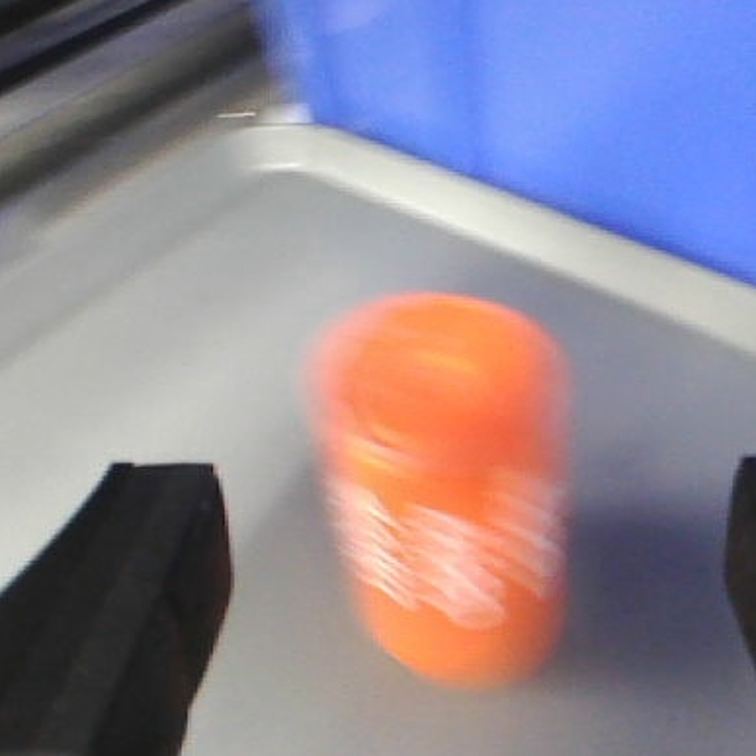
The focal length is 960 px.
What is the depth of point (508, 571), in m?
0.197
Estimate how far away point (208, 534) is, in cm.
10.3
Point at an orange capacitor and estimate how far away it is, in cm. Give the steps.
Location: (438, 387)
Endpoints: (440, 293), (440, 680)
Size in the image = 680 − 293 = 387 px
Actual size ≈ 8.9 cm
Distance from the camera = focal length × actual size / size in the image = 960 × 8.9 / 387 = 22.1 cm
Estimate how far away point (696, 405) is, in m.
0.283
